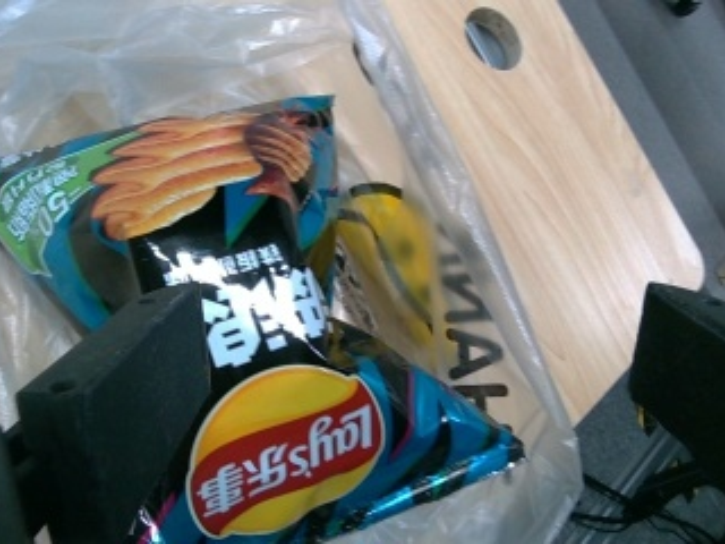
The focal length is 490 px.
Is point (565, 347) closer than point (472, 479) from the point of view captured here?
No

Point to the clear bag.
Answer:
(1, 44)

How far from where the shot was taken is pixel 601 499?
1040 mm

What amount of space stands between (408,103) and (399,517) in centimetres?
17.6

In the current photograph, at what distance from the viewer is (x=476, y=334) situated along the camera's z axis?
0.742ft

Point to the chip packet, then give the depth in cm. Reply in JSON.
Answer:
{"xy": [239, 282], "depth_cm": 14.7}

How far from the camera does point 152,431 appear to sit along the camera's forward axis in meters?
0.08

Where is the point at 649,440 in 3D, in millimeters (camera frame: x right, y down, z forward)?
(671, 395, 1125)

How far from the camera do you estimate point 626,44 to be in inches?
53.10

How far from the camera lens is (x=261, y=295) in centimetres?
14.6

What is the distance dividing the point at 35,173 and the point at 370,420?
147 mm

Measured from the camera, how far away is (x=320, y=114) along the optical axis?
0.754 feet

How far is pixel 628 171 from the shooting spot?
37.7 cm

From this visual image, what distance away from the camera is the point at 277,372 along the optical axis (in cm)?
14.1

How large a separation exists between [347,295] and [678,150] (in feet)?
4.77

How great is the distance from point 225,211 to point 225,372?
2.00 inches

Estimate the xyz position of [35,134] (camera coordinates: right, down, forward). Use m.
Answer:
(-0.134, -0.056, 0.205)

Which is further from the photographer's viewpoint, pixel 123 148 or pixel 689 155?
pixel 689 155

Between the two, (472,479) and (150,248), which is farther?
(472,479)
